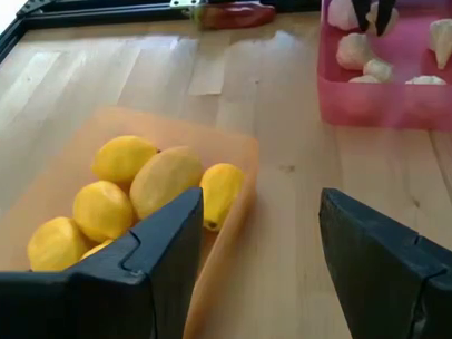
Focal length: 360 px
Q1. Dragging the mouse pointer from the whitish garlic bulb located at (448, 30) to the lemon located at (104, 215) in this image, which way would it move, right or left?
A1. Left

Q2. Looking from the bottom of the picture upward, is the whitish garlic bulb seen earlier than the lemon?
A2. No

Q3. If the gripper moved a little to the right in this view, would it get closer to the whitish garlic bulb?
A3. Yes

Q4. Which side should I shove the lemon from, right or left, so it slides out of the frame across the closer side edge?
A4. Right

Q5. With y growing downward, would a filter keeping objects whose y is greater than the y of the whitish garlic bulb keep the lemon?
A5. Yes

